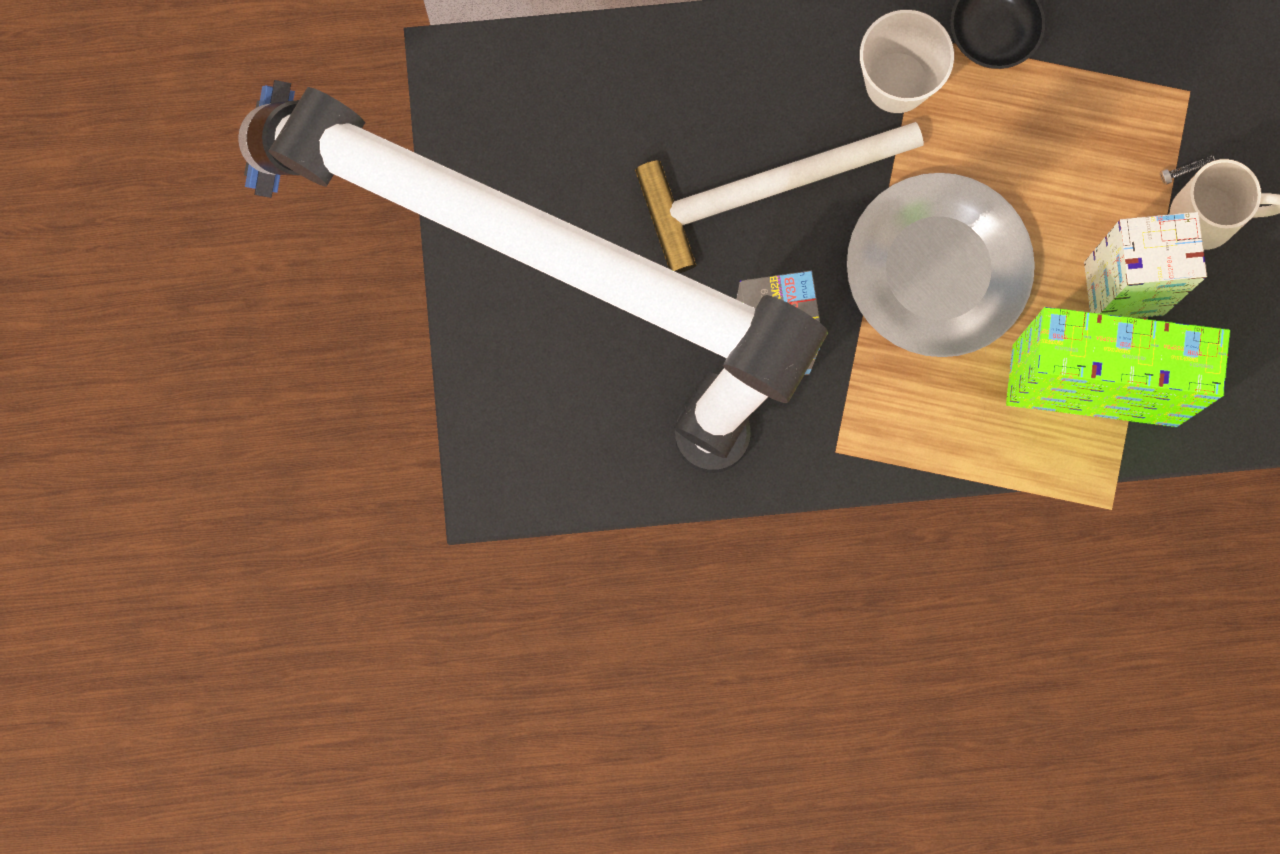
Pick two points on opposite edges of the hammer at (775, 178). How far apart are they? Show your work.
Real size ≈ 27.7 cm
Opposite edges: (653, 221), (919, 130)
Size in the image = sqrt((919 - 653)^2 + (221 - 130)^2) = 281 px
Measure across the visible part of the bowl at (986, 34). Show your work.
Real size ≈ 9.0 cm
Opposite edges: (952, 34), (1043, 34)
Size in the image = 1043 - 952 = 91 px
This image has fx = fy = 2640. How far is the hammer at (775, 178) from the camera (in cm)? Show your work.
Depth = focal length * real size / size in the image = 2640 * 27.7 / 281 = 260.2 cm
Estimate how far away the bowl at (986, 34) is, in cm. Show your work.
Depth = focal length * real size / size in the image = 2640 * 9.0 / 91 = 261.1 cm
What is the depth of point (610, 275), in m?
1.997
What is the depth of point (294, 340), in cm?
353.0
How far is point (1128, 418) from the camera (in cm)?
257.1
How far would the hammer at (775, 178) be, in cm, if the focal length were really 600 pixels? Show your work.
Depth = focal length * real size / size in the image = 600 * 27.7 / 281 = 59.1 cm
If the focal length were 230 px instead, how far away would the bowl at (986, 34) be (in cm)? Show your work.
Depth = focal length * real size / size in the image = 230 * 9.0 / 91 = 22.7 cm
